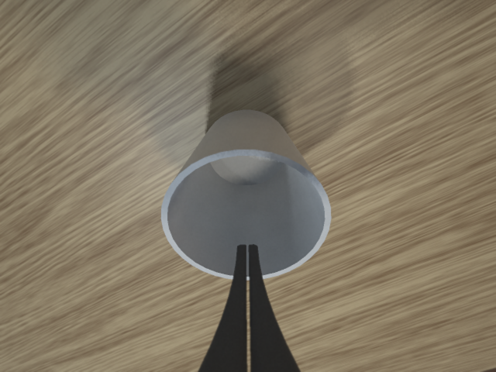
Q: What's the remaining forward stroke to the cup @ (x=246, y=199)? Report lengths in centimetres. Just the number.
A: 7.8
